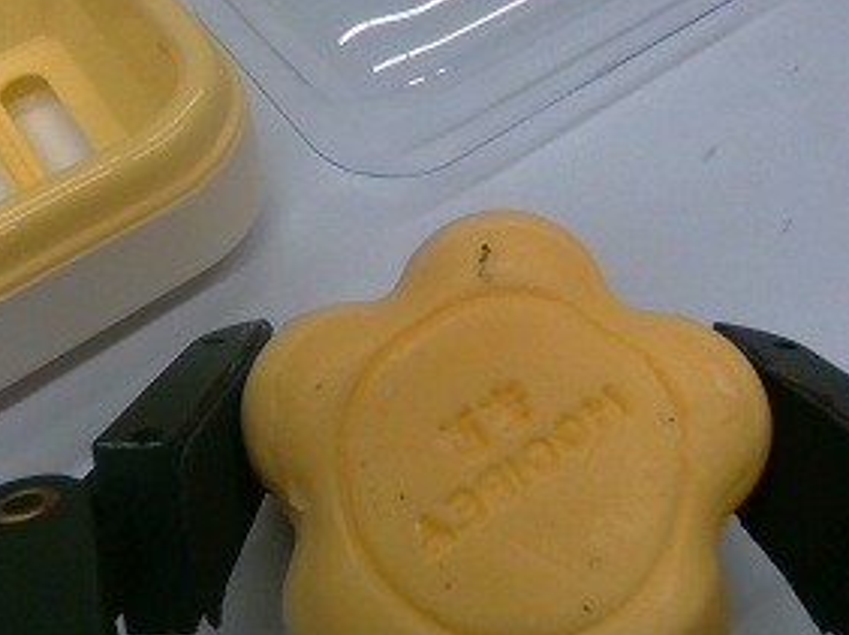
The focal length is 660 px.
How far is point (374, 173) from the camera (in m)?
0.137
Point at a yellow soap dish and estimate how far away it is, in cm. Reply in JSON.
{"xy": [55, 239], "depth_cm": 9.1}
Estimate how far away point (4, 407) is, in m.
0.113
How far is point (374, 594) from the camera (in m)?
0.063
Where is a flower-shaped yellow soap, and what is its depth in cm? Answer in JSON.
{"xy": [507, 425], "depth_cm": 6.6}
